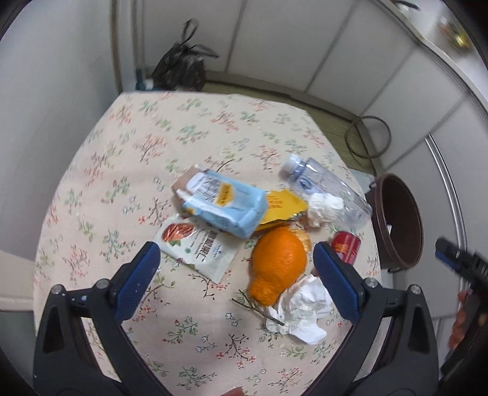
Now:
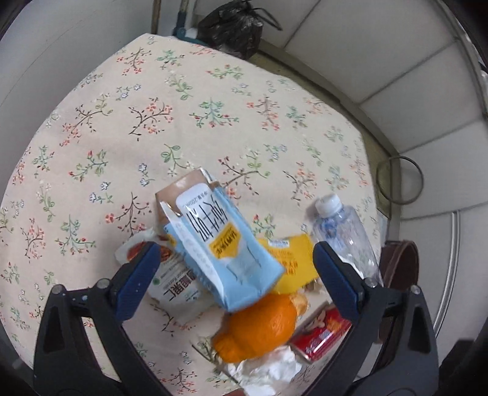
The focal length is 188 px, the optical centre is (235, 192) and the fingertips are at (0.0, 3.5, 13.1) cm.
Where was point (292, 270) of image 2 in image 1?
[279, 205]
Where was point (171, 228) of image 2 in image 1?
[188, 203]
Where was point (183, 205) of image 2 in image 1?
[192, 187]
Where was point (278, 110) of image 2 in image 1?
[233, 117]
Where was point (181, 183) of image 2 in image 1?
[185, 176]
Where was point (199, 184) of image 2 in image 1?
[197, 174]
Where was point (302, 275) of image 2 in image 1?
[289, 208]
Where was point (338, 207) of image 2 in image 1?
[298, 160]
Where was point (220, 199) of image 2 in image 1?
[213, 175]
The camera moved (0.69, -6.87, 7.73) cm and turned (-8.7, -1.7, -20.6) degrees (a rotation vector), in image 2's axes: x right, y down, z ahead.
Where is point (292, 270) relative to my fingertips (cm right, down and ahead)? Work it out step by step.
In image 1: (279, 205)
Lens distortion: too large to triangulate
Depth ≈ 15.4 cm
Right of the camera ≈ 5.2 cm
Down from the camera ≈ 7.1 cm
Offset = (right, down, depth) - fingertips = (5.2, 7.1, 15.4) - (0.0, 3.5, 13.1) = (5.2, 3.6, 2.3) cm
Is that point where the fingertips would close? no
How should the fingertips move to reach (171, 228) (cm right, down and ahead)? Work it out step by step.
In image 1: (188, 203)
Lens distortion: small
Without the rotation = (188, 203) rotated by (8.7, 1.7, 20.6) degrees = (198, 159)
Parallax in y = 159 - 228 = -69 px
Pixels from centre = 159 - 192 = -33 px
Depth = (focal length × move down - pixels from centre × move ahead) / parallax = (188 × (-6.87) - (-33) × 7.73) / (-69) = (-1291.56 - (-255.09)) / (-69) = -1036.47 / (-69) = 15.0 cm
Right of the camera ≈ -5.4 cm
Down from the camera ≈ 3.1 cm
Offset = (right, down, depth) - fingertips = (-5.4, 3.1, 15.0) - (0.0, 3.5, 13.1) = (-5.4, -0.4, 1.9) cm
Is that point where the fingertips would close? no
